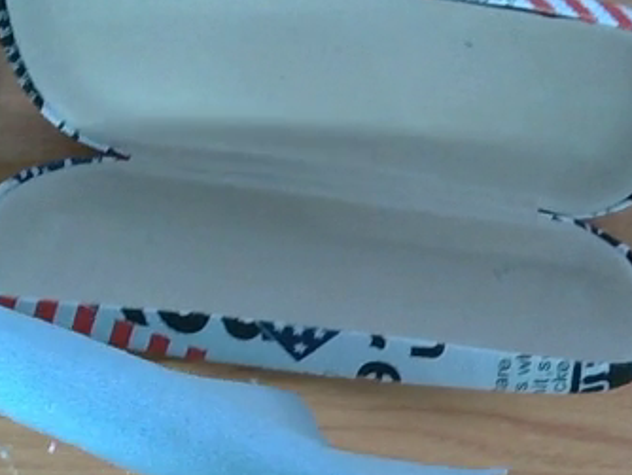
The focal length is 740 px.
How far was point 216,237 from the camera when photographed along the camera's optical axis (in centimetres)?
19.4

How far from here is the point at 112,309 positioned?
0.510 ft

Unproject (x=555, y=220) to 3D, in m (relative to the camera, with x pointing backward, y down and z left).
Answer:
(-0.190, -0.005, -0.063)

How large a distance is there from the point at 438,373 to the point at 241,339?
0.041 metres

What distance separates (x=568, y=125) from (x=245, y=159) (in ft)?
0.273

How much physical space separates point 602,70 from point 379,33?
0.170ft

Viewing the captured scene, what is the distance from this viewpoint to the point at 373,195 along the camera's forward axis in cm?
19.7

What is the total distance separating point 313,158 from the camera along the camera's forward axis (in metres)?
0.197

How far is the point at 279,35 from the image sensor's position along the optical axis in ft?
0.584

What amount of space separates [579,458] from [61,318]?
0.434 feet

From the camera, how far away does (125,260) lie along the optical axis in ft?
0.602

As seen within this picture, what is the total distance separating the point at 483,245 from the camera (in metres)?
0.192

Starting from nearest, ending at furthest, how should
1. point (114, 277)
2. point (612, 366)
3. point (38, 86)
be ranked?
point (612, 366) → point (114, 277) → point (38, 86)

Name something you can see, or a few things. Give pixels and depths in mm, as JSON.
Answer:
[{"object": "open flag-patterned case", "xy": [313, 165], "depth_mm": 198}, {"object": "cloth", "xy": [87, 385], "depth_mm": 108}]

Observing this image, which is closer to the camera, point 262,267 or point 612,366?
point 612,366

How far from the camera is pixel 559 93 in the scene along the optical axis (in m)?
0.176

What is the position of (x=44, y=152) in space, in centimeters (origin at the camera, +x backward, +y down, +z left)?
(-21.5, -2.3, 7.3)

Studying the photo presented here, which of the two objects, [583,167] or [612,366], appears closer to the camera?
[612,366]
